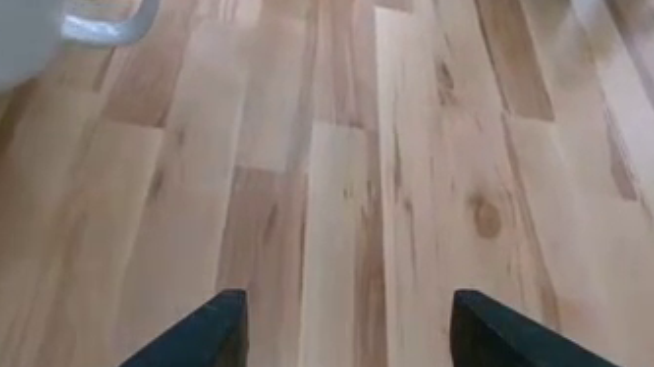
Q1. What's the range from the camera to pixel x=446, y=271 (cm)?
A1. 35 cm from the camera.

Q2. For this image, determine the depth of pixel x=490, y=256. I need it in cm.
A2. Pixel x=490, y=256 sits about 37 cm away.

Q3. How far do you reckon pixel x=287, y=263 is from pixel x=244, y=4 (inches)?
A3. Estimated: 9 in.

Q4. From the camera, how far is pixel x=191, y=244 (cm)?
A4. Maybe 33 cm.

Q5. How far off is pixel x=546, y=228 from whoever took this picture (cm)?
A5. I'd say 39 cm.

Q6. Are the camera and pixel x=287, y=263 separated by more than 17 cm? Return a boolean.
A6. true

